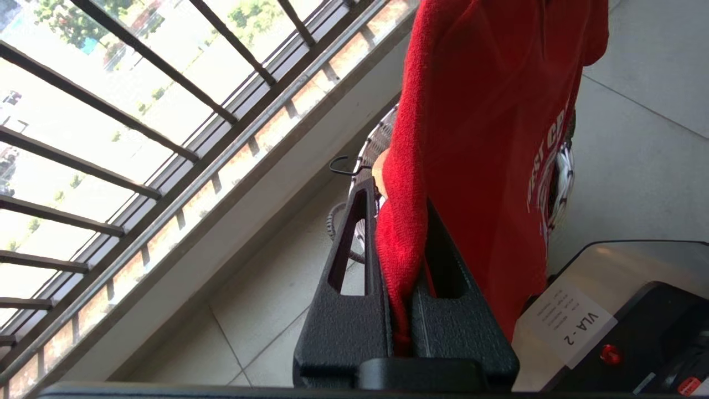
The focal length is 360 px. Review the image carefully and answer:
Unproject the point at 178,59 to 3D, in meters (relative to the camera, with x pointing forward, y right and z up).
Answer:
(0.700, -0.348, 0.287)

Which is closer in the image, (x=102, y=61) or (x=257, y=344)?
(x=102, y=61)

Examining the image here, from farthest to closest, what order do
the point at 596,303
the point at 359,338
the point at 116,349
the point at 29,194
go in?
the point at 116,349
the point at 29,194
the point at 596,303
the point at 359,338

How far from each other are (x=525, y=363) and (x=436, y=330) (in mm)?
583

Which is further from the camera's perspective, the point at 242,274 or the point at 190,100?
the point at 242,274

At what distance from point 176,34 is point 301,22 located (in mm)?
252

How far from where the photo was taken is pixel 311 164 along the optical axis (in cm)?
98.3

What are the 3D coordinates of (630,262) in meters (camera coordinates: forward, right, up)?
(0.549, 0.426, -0.089)

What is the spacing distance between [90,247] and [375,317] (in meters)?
1.025

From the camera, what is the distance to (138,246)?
2.932 feet

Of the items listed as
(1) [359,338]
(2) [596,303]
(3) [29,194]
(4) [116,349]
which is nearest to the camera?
(1) [359,338]

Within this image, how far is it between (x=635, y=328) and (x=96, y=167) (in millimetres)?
990

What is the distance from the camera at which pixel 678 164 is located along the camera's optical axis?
77.7cm

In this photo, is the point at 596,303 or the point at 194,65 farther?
the point at 194,65

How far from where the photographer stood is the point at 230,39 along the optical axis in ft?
2.302

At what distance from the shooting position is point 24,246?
30.14 inches

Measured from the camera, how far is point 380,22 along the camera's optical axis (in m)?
0.847

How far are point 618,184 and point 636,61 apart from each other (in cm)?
32.7

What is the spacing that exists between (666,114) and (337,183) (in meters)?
0.824

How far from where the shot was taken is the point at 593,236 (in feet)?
2.618

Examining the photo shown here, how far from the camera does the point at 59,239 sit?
31.89 inches

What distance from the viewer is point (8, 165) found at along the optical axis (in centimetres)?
65.2

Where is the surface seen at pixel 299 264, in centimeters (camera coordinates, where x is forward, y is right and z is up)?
(104.4, -16.2, -17.1)
